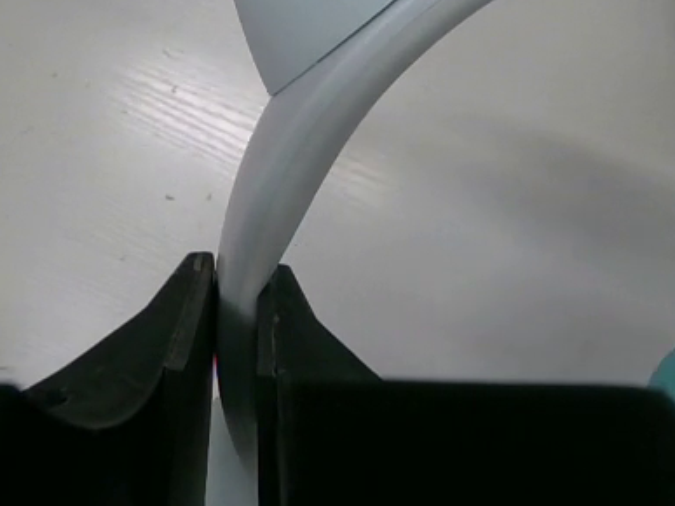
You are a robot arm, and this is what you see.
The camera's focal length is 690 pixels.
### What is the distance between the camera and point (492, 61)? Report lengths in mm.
428

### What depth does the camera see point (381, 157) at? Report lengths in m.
0.431

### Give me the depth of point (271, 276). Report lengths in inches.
5.2

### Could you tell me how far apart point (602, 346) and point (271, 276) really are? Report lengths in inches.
14.2

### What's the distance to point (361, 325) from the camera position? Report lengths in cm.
43.9

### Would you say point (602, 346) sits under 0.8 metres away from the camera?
Yes.

